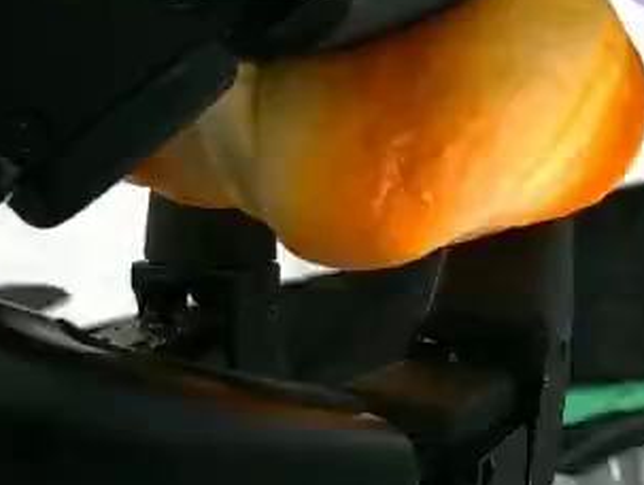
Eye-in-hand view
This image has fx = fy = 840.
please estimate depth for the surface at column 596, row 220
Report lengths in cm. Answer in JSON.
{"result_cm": 70}

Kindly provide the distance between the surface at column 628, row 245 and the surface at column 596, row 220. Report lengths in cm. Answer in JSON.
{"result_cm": 3}

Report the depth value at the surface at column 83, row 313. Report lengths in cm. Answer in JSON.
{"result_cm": 49}

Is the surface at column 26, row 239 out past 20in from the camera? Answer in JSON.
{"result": false}

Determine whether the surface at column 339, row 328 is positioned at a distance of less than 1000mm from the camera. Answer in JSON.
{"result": true}

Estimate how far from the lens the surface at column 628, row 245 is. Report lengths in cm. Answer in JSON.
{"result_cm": 69}

